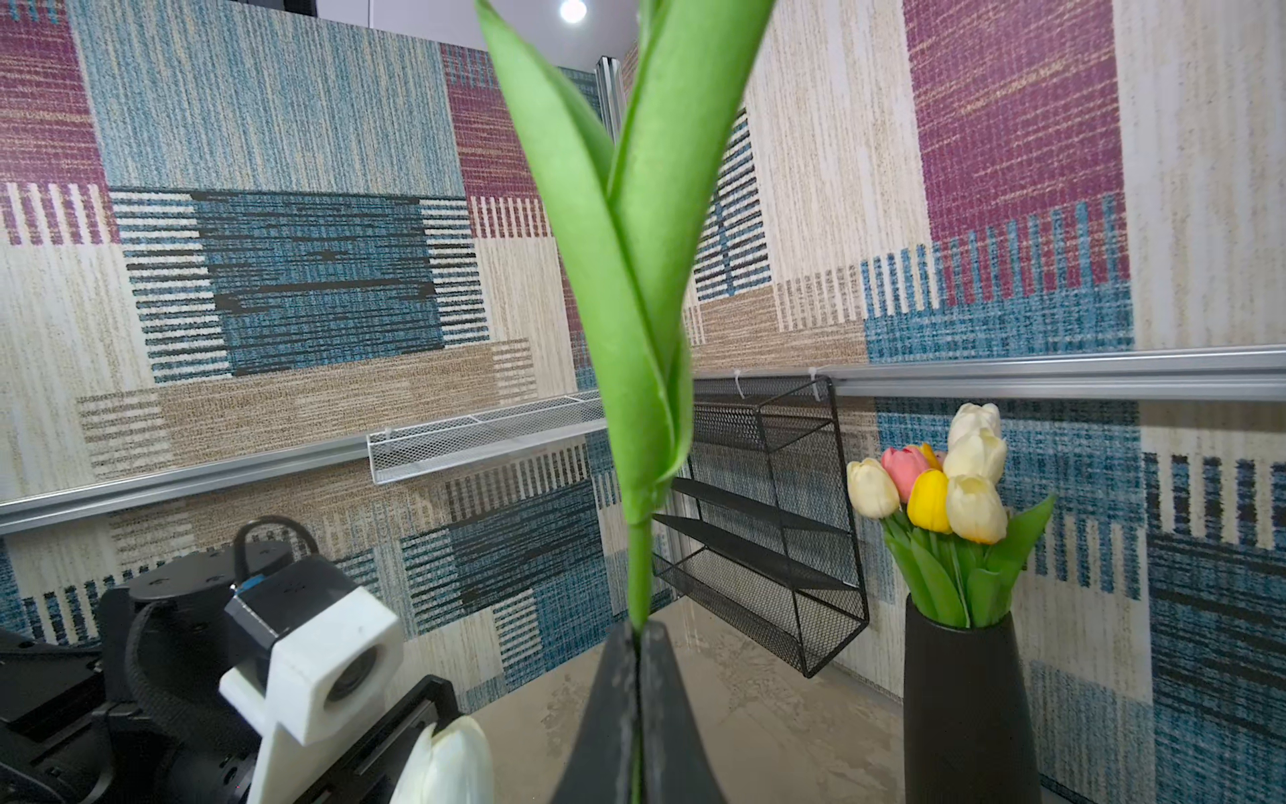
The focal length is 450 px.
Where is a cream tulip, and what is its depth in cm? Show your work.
Position in the image: (975, 512)
Opposite edges: (976, 476), (976, 542)
Apparent span = 542 - 476 = 66 px
Real span ≈ 4.2 cm
Distance = focal length * real span / apparent span = 450 * 4.2 / 66 = 28.6 cm
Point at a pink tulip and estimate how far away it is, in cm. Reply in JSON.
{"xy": [904, 461], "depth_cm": 36.4}
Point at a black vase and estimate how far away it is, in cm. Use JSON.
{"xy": [966, 718], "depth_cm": 34.4}
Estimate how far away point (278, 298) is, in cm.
59.4
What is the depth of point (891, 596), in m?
0.567
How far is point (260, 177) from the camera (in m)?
0.582
